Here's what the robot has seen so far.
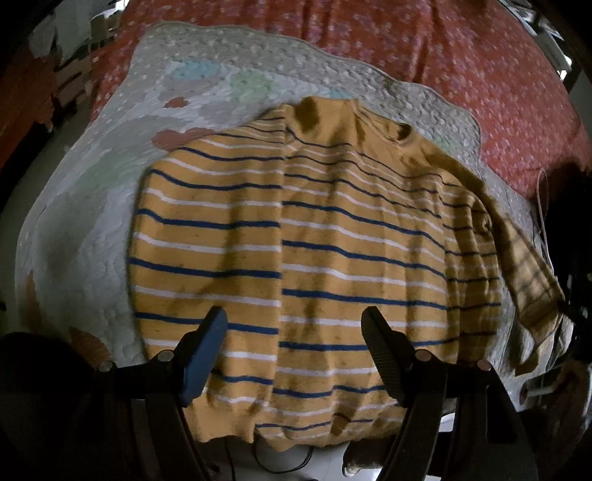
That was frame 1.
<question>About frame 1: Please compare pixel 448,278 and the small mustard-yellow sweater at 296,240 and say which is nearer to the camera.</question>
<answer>The small mustard-yellow sweater at 296,240 is the nearer one.</answer>
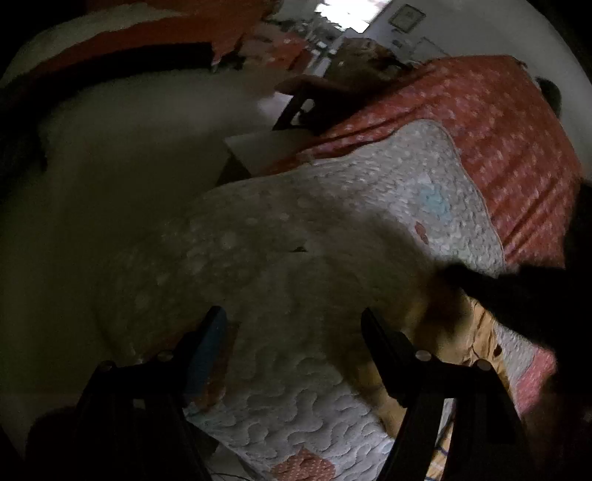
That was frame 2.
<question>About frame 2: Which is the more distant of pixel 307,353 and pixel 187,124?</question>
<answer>Pixel 187,124 sits farther back.</answer>
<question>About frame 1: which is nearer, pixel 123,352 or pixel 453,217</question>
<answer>Closer: pixel 123,352</answer>
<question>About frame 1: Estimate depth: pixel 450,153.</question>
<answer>It's roughly 0.38 m from the lens.</answer>
